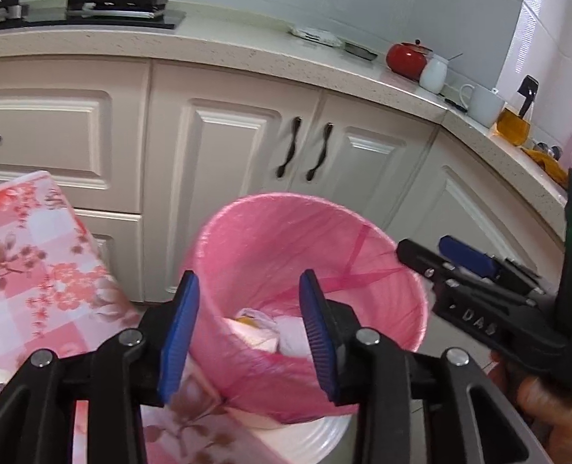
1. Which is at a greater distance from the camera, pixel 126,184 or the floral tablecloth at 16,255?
pixel 126,184
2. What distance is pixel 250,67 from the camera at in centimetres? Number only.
41.3
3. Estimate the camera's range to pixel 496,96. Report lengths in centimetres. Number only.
56.5
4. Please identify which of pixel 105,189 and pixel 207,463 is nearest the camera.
pixel 207,463
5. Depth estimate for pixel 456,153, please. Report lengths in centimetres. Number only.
56.4
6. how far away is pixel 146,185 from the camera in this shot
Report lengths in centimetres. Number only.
54.5
